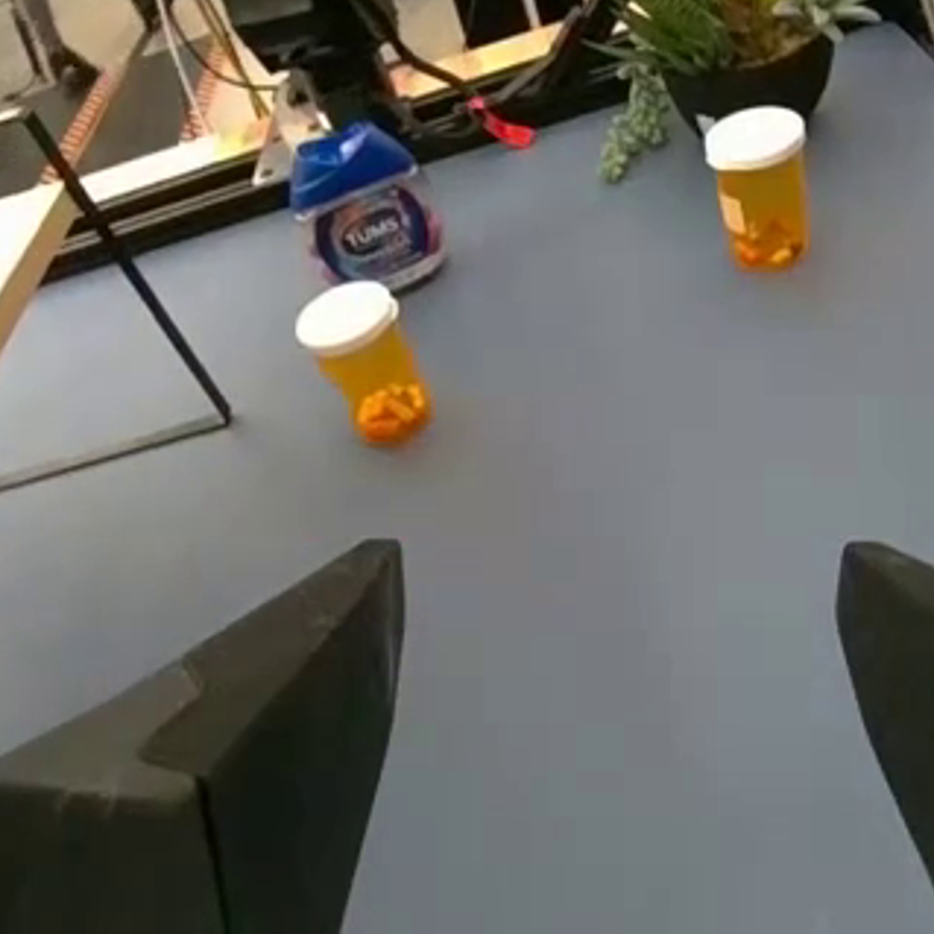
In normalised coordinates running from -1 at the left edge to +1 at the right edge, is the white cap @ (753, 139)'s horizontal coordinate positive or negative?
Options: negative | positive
positive
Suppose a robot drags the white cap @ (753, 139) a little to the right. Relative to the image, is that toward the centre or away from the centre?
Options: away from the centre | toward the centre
away from the centre
